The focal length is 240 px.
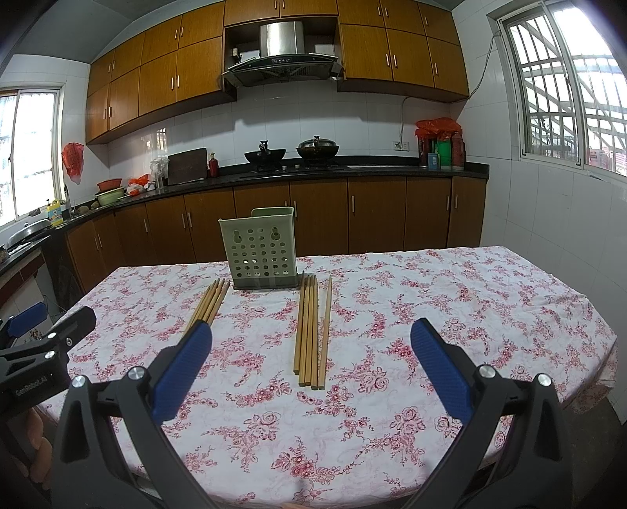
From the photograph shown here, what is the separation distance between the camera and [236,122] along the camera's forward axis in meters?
1.839

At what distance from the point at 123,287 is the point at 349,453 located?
61.2cm

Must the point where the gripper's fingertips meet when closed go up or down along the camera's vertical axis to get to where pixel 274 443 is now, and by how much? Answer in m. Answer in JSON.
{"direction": "down", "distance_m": 0.147}

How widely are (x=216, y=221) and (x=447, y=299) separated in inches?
61.17

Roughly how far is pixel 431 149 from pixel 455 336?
6.735 feet

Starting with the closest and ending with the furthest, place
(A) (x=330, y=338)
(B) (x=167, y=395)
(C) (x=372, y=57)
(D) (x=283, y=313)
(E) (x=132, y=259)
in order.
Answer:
(B) (x=167, y=395) < (A) (x=330, y=338) < (D) (x=283, y=313) < (C) (x=372, y=57) < (E) (x=132, y=259)

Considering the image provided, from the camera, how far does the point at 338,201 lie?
1.574 meters

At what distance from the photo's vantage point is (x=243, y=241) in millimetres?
424

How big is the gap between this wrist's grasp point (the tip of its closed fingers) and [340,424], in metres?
0.155

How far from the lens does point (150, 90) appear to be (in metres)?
1.317

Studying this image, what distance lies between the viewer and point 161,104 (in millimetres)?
1390

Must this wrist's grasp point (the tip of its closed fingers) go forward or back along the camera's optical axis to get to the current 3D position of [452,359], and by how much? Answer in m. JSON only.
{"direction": "back", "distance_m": 0.054}

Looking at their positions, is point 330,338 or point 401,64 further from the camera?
point 401,64

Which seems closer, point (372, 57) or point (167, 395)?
point (167, 395)

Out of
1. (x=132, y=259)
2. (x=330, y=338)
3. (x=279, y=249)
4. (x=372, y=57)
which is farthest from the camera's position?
(x=132, y=259)

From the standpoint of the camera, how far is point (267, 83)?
1.707 metres

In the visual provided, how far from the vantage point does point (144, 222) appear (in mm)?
1562

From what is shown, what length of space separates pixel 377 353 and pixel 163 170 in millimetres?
2364

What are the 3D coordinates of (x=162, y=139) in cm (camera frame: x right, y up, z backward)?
(-147.5, 114.9, -184.4)

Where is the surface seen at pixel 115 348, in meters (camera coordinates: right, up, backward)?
(-0.329, -0.155, -0.280)

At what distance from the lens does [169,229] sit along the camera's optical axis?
159.3 cm

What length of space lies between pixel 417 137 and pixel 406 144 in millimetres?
128

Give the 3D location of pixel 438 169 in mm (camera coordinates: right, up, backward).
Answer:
(975, 664, -1594)

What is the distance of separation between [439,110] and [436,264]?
2132 millimetres

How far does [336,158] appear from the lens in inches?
78.47

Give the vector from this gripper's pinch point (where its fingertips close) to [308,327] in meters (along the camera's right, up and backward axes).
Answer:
(-0.007, -0.069, -0.216)

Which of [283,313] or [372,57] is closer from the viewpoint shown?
[283,313]
